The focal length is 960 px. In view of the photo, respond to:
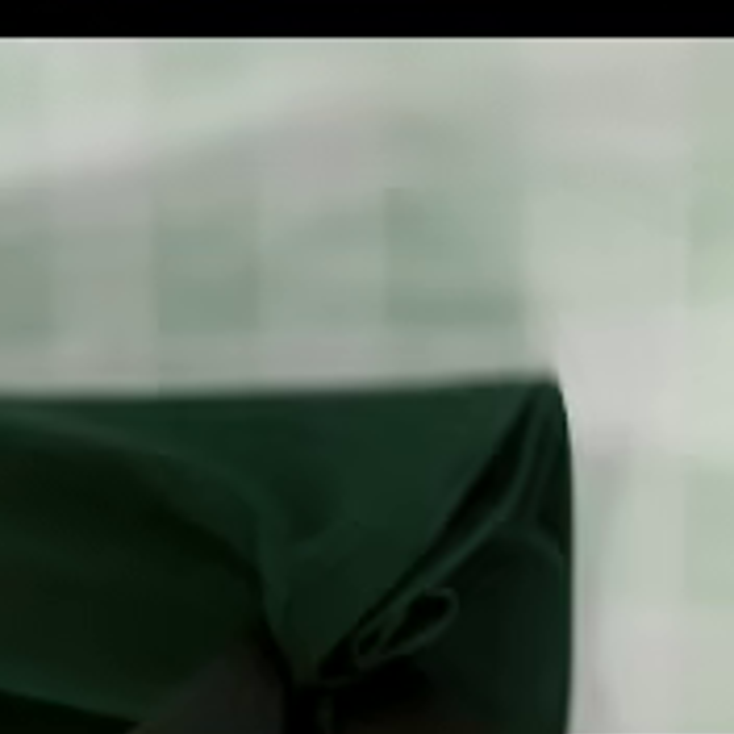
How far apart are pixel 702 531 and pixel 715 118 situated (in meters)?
0.101

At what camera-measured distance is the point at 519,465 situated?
0.261 meters

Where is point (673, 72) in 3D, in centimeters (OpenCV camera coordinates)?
(7.4, -7.1, 24.4)

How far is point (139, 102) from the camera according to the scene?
0.996 ft

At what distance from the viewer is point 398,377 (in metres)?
0.277

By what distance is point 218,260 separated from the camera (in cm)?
29.6

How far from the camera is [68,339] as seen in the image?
321 mm

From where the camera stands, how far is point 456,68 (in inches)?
10.42

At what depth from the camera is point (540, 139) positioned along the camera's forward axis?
0.844 ft

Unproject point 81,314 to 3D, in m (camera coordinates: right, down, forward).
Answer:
(-0.096, -0.018, 0.319)

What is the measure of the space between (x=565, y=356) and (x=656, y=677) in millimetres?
89

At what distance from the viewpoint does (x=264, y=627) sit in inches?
6.74

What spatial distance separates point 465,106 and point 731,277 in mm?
82

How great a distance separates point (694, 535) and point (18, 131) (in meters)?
0.247

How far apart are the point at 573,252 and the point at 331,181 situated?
7.2 cm

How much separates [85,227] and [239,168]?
2.40 inches

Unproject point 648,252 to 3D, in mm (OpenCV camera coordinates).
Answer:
(70, -28, 249)

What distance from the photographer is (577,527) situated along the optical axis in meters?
0.260
